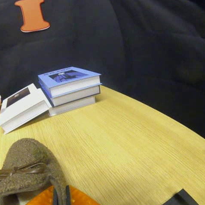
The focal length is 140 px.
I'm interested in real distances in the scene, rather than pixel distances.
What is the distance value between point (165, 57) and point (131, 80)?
1.019 feet

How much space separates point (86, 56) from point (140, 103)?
1.813 ft

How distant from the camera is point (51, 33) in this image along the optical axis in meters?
0.673

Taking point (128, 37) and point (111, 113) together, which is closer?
point (111, 113)

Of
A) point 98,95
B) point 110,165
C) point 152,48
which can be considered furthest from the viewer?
point 152,48

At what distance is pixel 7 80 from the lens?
2.050 feet

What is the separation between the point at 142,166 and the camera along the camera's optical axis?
20.7cm

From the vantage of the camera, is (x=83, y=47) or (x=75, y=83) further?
(x=83, y=47)

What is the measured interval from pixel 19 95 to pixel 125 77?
68.0cm

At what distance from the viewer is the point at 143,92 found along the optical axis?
91.2 centimetres

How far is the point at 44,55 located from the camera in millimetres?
699

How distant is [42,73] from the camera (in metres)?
0.725

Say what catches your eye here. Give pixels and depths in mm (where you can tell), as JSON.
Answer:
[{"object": "brown fuzzy shoe", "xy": [24, 170]}, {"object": "wooden table", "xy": [127, 149], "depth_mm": 249}, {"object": "white book", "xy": [22, 108], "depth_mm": 359}]

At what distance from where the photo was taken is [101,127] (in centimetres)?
32.3

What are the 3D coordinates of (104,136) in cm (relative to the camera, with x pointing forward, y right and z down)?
(29.0, 0.6, 8.2)

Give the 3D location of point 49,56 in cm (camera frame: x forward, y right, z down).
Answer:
(71.6, -27.1, -30.7)

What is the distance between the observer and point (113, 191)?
0.535 ft

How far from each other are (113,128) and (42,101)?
0.211m
